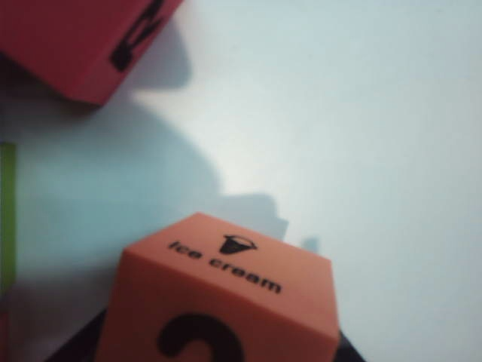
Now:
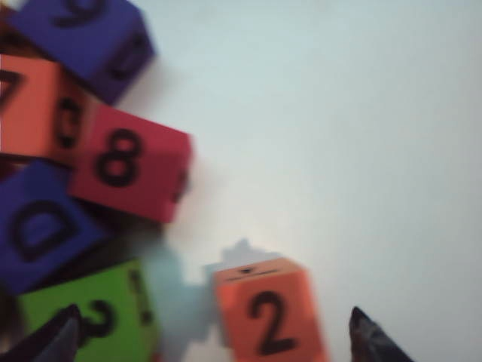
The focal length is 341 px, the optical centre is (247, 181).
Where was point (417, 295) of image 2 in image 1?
[425, 332]
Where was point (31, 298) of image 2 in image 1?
out of view
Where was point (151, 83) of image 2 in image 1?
out of view
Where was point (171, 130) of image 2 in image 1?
out of view
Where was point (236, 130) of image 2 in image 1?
out of view
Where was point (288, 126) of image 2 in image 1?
[366, 31]
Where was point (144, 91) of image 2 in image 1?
out of view
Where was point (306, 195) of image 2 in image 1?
[348, 155]
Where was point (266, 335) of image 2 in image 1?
out of view
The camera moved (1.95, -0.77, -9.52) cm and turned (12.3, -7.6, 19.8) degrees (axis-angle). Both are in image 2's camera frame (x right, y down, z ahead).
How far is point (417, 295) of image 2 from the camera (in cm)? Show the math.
Match in image 1: (425, 332)
Lens distortion: small
Without the rotation = (425, 332) rotated by (-12.3, 7.6, -19.8) degrees = (578, 352)
Parallax in x = 578 − 417 = 161 px
Pixels from centre = 578 − 247 = 331 px
Depth = (focal length × move right − pixels from centre × move ahead) / parallax = (341 × 1.95 − 331 × (-9.52)) / 161 = (664.95 − (-3151.12)) / 161 = 3816.07 / 161 = 23.7 cm
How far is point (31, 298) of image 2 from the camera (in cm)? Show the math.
Match in image 1: out of view, so can't triangulate
Depth by eye ≈ 16.2 cm
